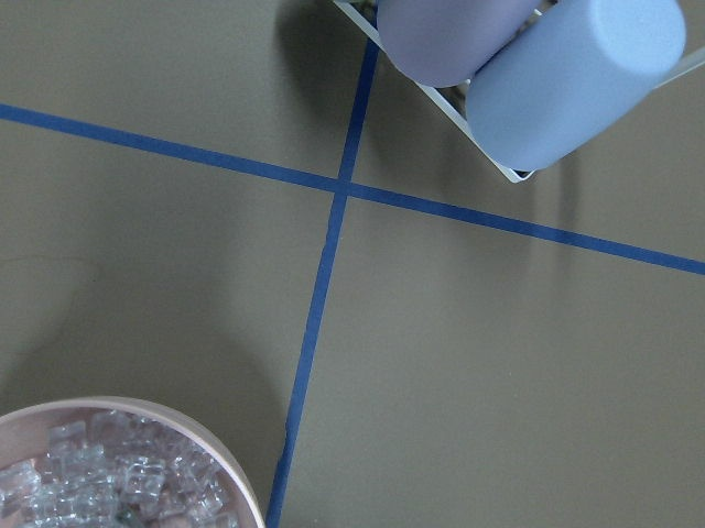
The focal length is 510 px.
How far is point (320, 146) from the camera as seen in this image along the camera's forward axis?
37.2 centimetres

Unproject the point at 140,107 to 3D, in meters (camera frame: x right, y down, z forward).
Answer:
(-0.150, -0.109, 0.358)

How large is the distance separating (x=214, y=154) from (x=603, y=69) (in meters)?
0.250

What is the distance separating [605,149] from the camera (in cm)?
39.6

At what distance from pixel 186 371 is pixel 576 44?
0.312m

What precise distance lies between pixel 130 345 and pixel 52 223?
100mm

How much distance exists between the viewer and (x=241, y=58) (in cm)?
36.5

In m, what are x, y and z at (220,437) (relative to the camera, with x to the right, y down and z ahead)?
(-0.096, 0.126, 0.366)

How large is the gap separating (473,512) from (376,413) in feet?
0.354

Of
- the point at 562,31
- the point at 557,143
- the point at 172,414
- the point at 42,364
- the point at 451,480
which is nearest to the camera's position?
the point at 562,31

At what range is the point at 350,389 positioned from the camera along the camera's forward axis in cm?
37.6

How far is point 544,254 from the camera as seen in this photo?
0.391 m

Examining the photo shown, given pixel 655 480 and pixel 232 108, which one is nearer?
pixel 232 108

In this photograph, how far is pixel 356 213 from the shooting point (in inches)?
14.77

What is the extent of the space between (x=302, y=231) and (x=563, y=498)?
0.947 ft

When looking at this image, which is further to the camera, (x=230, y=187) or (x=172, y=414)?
(x=230, y=187)

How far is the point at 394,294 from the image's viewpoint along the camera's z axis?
1.243 feet

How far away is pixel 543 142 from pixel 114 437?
320 millimetres

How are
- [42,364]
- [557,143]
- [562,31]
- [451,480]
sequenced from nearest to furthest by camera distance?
[562,31] < [557,143] < [42,364] < [451,480]

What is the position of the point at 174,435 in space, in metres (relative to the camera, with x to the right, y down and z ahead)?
(-0.117, 0.113, 0.333)

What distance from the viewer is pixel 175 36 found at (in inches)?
14.17

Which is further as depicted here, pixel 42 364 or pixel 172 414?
pixel 42 364

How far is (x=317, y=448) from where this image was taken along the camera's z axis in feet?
1.226
